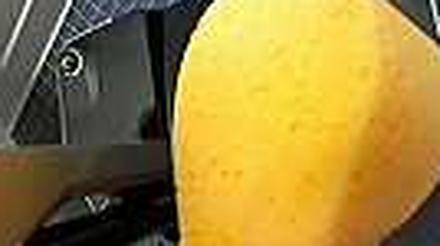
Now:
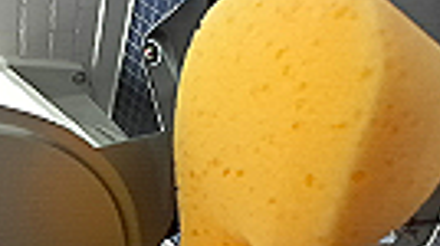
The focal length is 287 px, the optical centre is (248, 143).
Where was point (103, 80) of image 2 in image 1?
[11, 88]
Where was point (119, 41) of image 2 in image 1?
[43, 46]
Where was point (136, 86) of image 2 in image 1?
[50, 100]
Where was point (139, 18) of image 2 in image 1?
[72, 28]
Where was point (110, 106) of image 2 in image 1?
[13, 119]
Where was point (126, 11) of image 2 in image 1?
[58, 18]
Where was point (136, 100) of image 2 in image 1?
[47, 115]
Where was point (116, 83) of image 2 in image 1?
[27, 93]
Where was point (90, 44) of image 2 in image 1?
[1, 42]
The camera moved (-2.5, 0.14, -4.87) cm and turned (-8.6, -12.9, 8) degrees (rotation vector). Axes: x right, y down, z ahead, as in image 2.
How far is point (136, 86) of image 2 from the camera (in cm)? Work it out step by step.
Same point in image 1: (50, 100)
Lens distortion: small
Without the rotation = (50, 100) rotated by (8.6, 12.9, -8) degrees = (124, 84)
Disparity in x = 124 - 136 = -12 px
Pixels from centre = 124 - 248 = -124 px
Depth = (focal length · move right - pixels from centre · move ahead) / disparity = (287 · (-2.5) - (-124) · (-4.87)) / (-12) = (-717.5 - 603.88) / (-12) = -1321.38 / (-12) = 110.1 cm
